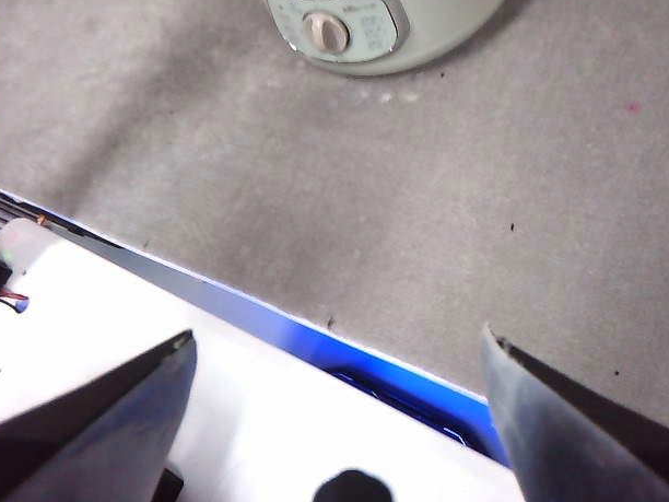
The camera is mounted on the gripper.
What is the distance between the camera and pixel (337, 255) in m? Reply in plain English. Answer: 0.420 m.
Tell me the distance from the viewpoint to pixel (284, 137). Measure in m. Reply in plain English. Answer: I'd estimate 0.484 m.
Depth of pixel (95, 170) from the viewer in m? Reply in plain English. Answer: Pixel (95, 170) sits about 0.557 m away.
please estimate depth for pixel (71, 411)
Measure in m. Reply in plain English. Answer: It's 0.086 m away.
Is it pixel (261, 275) or pixel (574, 355) that's closer to the camera? Reply in plain English. Answer: Pixel (574, 355) is in front.
How far back from the lens is pixel (464, 473) in m? Reply in plain English. Answer: It's about 0.329 m away.
